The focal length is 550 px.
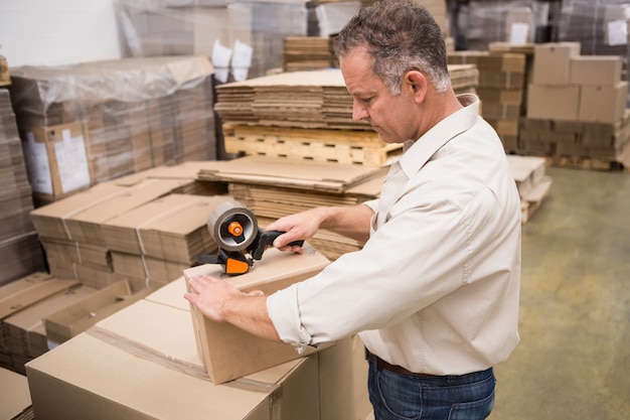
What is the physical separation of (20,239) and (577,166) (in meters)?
7.71

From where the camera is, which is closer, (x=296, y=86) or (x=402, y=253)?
(x=402, y=253)

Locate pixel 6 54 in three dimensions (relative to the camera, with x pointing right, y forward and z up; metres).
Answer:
(-2.57, 4.55, 1.29)

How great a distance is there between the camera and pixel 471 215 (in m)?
1.39

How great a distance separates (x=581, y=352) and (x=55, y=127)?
4.13 meters

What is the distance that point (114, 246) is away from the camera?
12.3 feet

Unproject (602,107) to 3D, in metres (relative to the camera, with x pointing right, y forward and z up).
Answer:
(4.15, 7.88, 1.48)

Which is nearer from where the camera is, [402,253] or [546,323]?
[402,253]

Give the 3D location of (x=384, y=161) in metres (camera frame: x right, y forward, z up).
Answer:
(0.46, 3.58, 0.32)

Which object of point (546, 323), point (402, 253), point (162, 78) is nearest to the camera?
point (402, 253)

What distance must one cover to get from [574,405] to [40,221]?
3.76m

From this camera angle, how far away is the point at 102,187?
4.37m

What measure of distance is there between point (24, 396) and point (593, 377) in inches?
130

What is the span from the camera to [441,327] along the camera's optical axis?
1.62 meters

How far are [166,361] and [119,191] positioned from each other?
253 cm

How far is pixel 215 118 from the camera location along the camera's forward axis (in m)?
5.84

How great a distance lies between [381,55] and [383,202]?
464 mm

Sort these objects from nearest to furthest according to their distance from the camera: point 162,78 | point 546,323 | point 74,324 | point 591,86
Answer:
point 74,324 → point 546,323 → point 162,78 → point 591,86

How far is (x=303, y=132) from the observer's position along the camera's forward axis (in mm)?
3805

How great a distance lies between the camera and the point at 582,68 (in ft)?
25.8

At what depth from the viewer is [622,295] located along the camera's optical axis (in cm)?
456

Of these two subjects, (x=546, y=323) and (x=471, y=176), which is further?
(x=546, y=323)

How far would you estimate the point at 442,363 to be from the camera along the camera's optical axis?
1648mm
